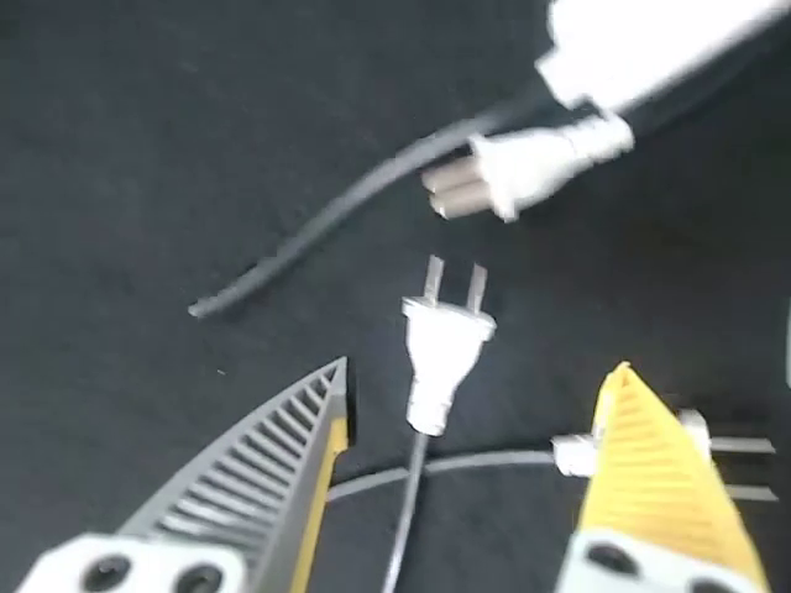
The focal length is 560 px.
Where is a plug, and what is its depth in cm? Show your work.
Pixel: (446, 334)
Opposite edges: (407, 346), (481, 344)
Size in the image = sqrt((481 - 407)**2 + (346 - 344)**2) = 74 px
Actual size ~ 2.1 cm
Depth = focal length * actual size / size in the image = 560 * 2.1 / 74 = 15.9 cm
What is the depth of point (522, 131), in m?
0.155
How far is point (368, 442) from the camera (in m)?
0.180
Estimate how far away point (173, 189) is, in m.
0.186
